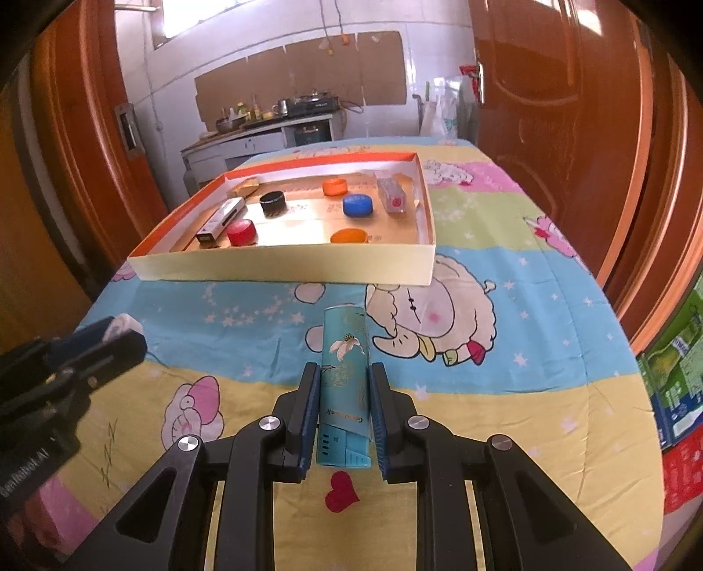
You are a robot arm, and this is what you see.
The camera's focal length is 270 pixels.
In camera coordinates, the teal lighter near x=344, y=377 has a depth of 0.12 metres.
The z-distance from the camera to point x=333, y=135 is 1.52 metres.
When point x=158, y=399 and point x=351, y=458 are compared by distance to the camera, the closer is point x=351, y=458.
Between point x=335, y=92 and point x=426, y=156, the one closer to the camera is point x=426, y=156.
